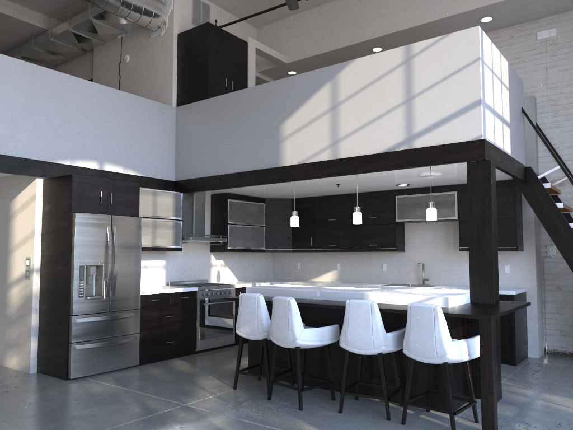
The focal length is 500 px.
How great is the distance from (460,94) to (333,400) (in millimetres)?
3129

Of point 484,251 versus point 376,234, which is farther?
point 376,234

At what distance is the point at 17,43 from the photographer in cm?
902

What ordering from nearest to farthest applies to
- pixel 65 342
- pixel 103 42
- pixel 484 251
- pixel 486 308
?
pixel 486 308, pixel 484 251, pixel 65 342, pixel 103 42

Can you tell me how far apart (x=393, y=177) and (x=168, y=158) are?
3.22 metres

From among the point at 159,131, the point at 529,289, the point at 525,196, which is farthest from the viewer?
the point at 159,131

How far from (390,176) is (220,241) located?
2660 millimetres

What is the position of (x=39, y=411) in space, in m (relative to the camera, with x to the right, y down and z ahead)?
(-2.07, 1.59, 4.17)

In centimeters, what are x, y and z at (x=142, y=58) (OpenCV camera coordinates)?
(-228, -259, 784)

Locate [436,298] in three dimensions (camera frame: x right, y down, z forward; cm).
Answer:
(129, 65, 425)

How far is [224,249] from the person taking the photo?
25.0 ft

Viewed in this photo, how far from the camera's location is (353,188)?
720cm

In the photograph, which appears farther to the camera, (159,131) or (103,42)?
(103,42)

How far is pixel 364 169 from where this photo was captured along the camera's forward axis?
5.36m

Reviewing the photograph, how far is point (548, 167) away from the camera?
6.76 m

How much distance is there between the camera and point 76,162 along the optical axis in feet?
19.8

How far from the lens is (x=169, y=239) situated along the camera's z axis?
22.0 feet

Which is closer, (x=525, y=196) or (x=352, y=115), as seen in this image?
(x=352, y=115)

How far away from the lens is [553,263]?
666 centimetres

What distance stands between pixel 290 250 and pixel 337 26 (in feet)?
12.2

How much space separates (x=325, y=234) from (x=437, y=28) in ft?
11.5

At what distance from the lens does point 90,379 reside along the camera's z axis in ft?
17.2

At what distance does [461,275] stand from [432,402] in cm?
313
